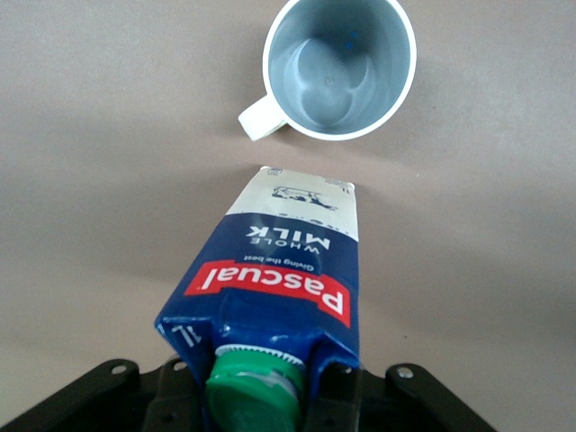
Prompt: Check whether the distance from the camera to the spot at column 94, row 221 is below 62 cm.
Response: Yes.

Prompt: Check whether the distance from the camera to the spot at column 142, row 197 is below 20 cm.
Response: No.

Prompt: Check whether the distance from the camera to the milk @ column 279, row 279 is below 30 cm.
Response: Yes.

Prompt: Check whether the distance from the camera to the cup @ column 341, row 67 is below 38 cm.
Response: Yes.

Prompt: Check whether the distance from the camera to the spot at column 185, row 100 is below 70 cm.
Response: Yes.

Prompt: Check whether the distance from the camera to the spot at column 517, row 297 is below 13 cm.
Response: No.

